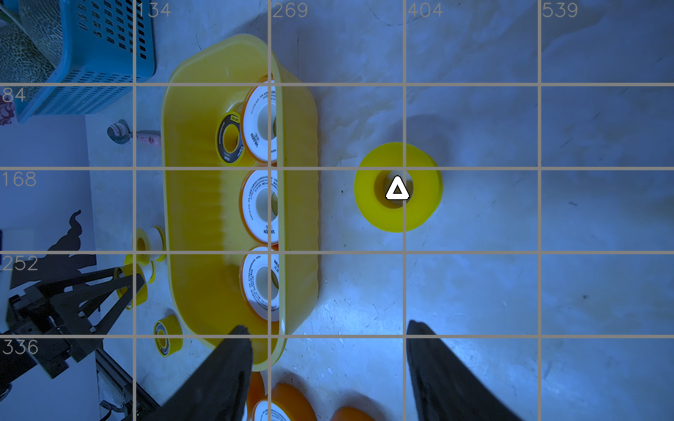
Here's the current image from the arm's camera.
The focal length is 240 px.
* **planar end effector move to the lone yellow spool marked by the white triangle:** 0.05 m right, 0.02 m up
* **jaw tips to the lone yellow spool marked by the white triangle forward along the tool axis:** 0.11 m
